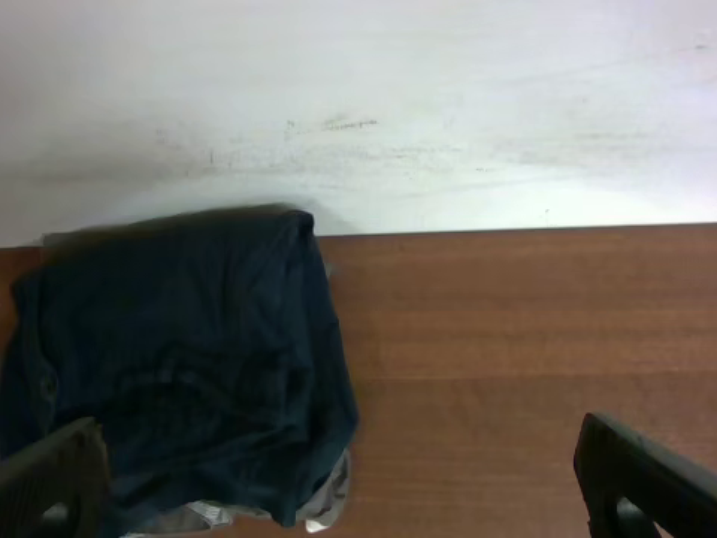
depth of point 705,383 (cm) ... 44
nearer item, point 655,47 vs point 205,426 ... point 655,47
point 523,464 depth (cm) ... 41
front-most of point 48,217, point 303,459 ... point 303,459
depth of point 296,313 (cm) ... 39
